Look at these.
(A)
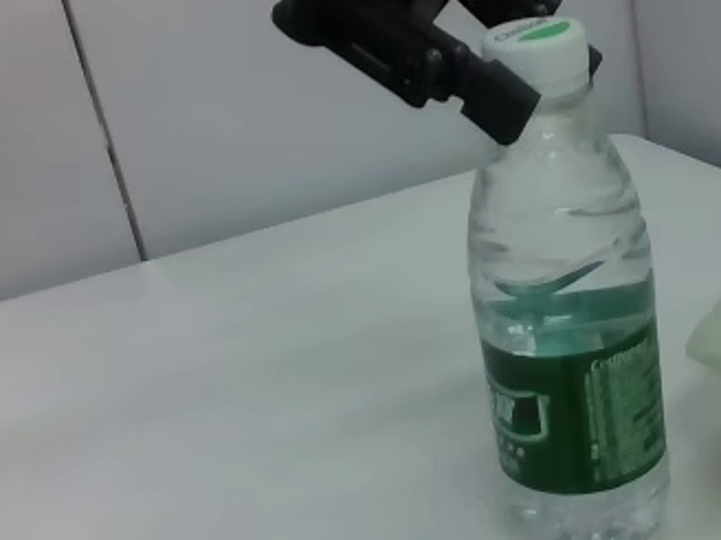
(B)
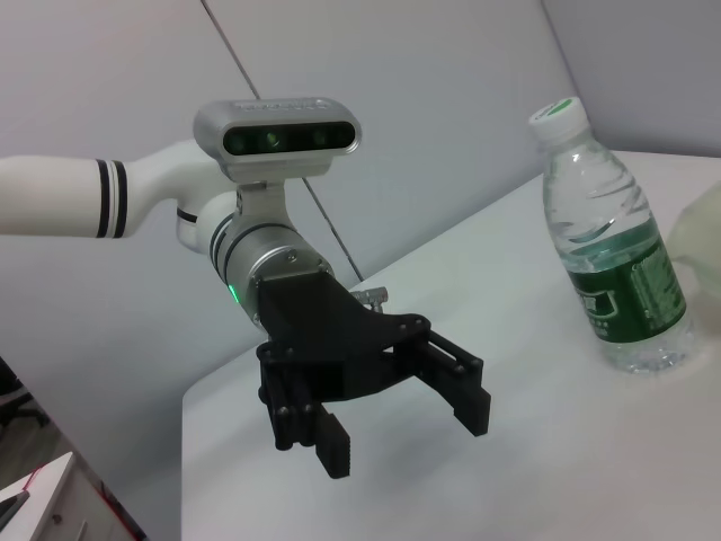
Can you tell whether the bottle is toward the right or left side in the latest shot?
right
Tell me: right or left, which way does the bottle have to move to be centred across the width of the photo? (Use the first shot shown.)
left
